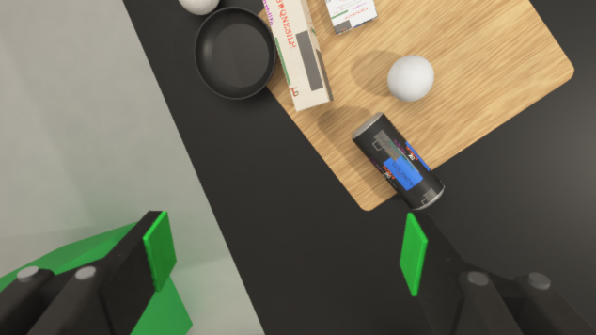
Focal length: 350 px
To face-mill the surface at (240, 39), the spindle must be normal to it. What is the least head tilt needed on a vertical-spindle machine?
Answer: approximately 0 deg
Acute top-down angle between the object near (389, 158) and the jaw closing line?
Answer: approximately 48 deg
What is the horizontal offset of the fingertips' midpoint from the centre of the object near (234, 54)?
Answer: approximately 18.2 centimetres
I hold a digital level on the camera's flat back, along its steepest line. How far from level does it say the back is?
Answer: approximately 17 deg
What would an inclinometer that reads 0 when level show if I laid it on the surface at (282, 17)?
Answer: approximately 0 deg
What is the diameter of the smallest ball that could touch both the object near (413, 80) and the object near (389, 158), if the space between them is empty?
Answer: approximately 2.4 centimetres
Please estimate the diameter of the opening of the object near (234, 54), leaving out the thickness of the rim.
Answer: approximately 11.3 centimetres
